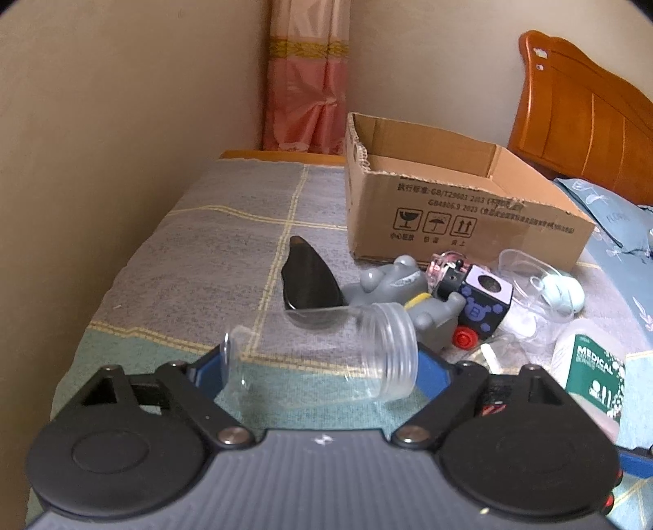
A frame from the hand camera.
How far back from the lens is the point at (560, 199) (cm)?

About 26.9 centimetres

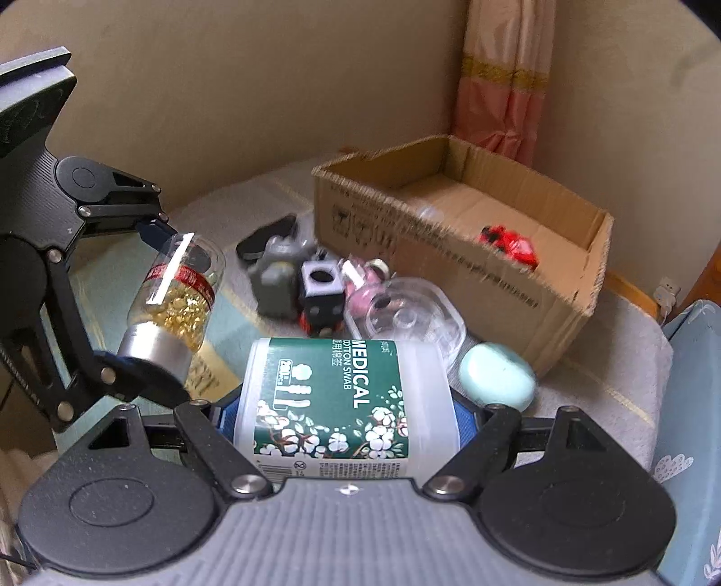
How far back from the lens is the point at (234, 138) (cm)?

About 44.5 centimetres

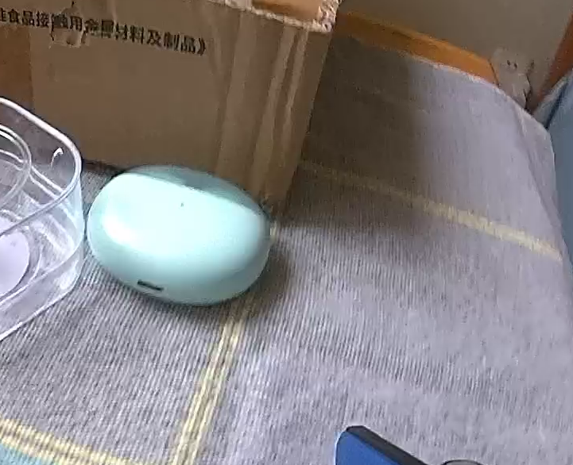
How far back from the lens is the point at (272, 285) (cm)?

About 20.1 centimetres

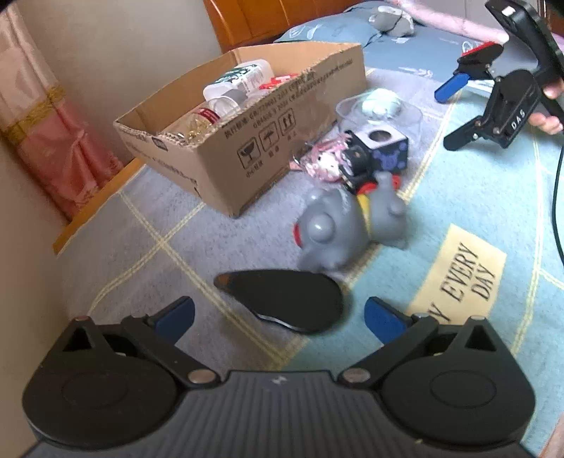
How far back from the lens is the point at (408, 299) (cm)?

About 14.8 centimetres

